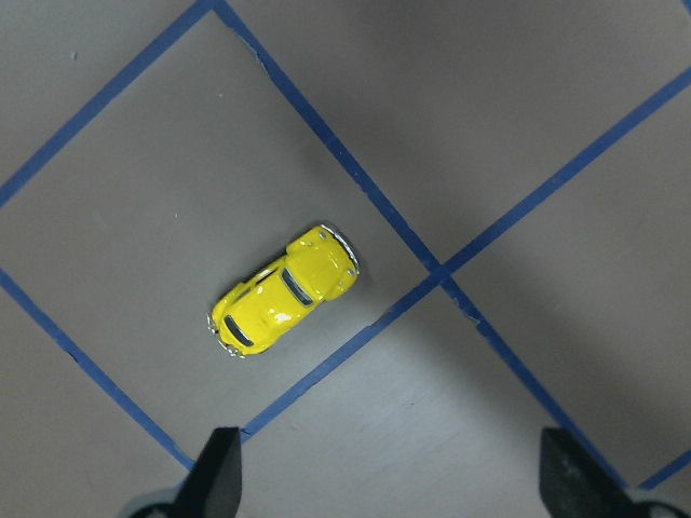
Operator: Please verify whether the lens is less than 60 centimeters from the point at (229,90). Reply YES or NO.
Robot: YES
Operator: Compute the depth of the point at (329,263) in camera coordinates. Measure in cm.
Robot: 33.2 centimeters
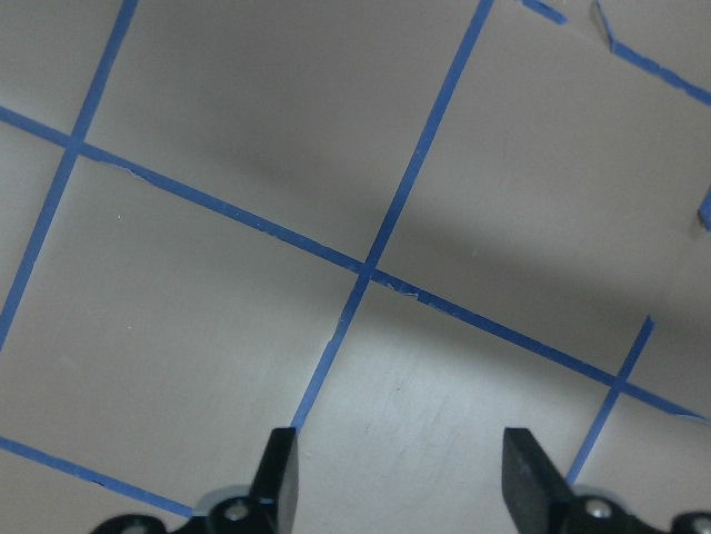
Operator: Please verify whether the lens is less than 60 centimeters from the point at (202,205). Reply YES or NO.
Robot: YES
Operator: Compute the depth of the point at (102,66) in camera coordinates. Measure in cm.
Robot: 38.0 centimeters
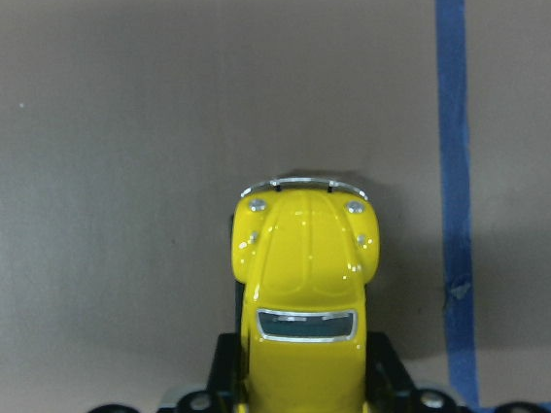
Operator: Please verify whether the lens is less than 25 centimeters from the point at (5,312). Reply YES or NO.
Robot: YES
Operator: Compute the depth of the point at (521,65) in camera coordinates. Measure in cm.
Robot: 15.8 centimeters
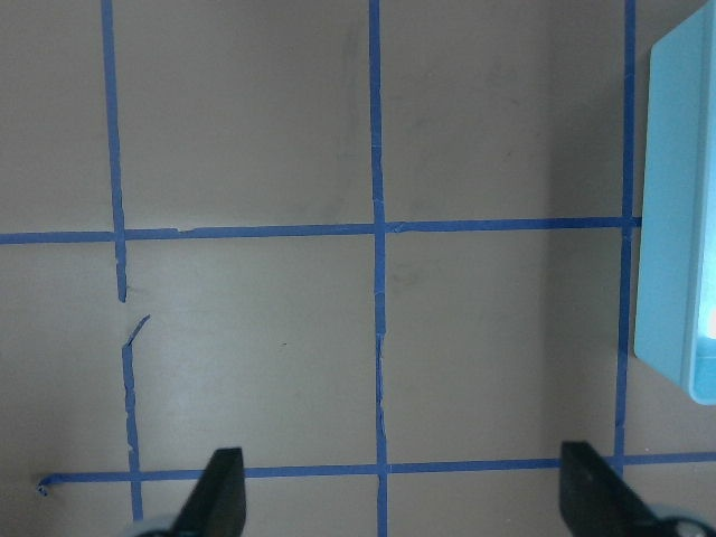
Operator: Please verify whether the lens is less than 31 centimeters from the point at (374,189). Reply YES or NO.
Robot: NO
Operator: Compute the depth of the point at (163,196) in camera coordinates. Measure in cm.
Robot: 49.1 centimeters
